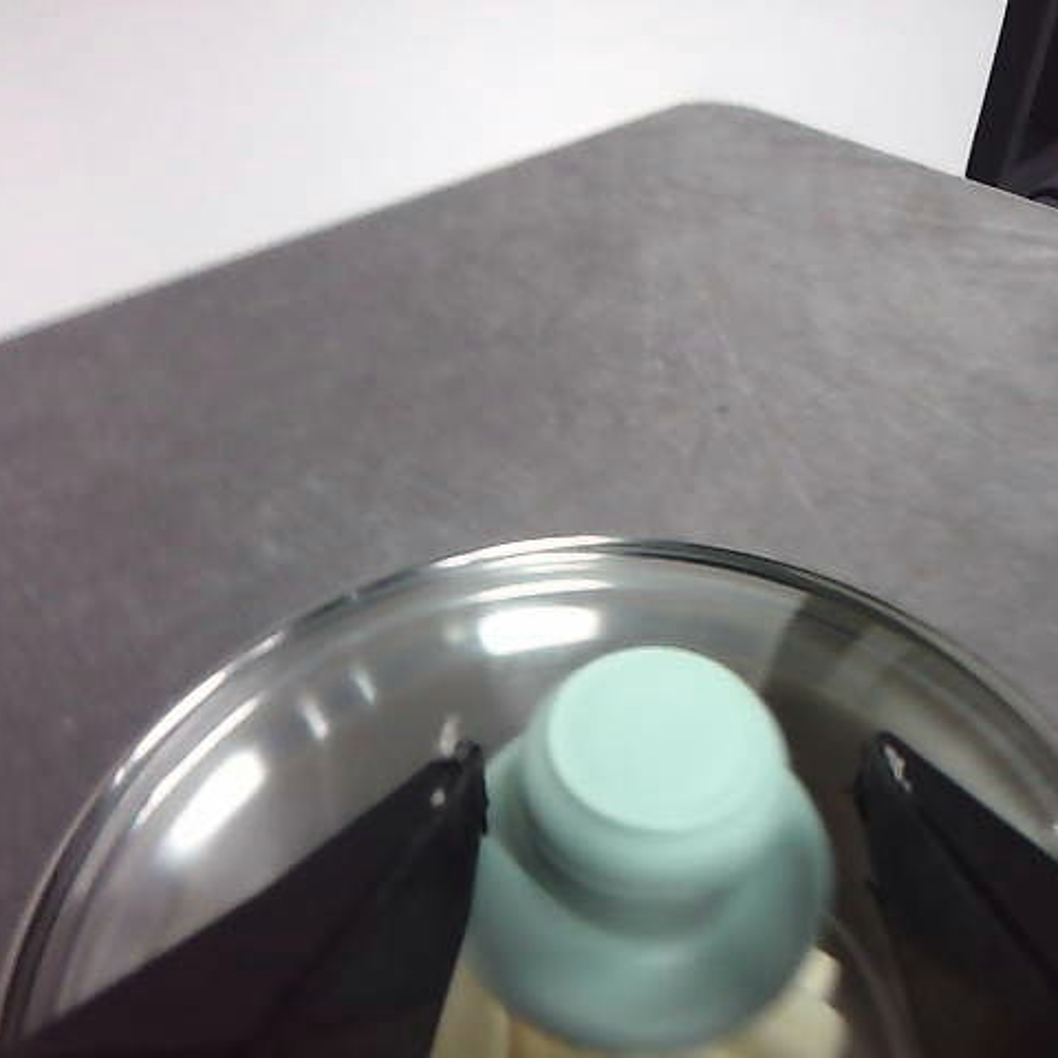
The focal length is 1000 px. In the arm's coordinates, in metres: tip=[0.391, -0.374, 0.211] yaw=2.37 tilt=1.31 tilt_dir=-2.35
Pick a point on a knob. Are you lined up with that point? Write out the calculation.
Knob: at (653, 772)
Spot straight below the gripper: (683, 770)
Offset right in the picture: about -0.004 m
Offset up in the picture: about -0.008 m
Picture right, in the arm's axes = (cos(yaw), sin(yaw)) = (cos(2.37), sin(2.37)) = (-0.717, 0.697)
Picture up, in the arm's axes = (-sin(yaw), cos(yaw)) = (-0.697, -0.717)
Move = offset right * picture right + offset up * picture up = -0.004 * (-0.717, 0.697) + (-0.008) * (-0.697, -0.717) = (0.008, 0.003) m
Goal = tip + move = (0.391, -0.374) + (0.008, 0.003) = (0.399, -0.371) m
Distance to move = sqrt(0.008^2 + 0.003^2) = 0.009 m
Lined up (within 0.02 m)? 0.009 < 0.02, so yes
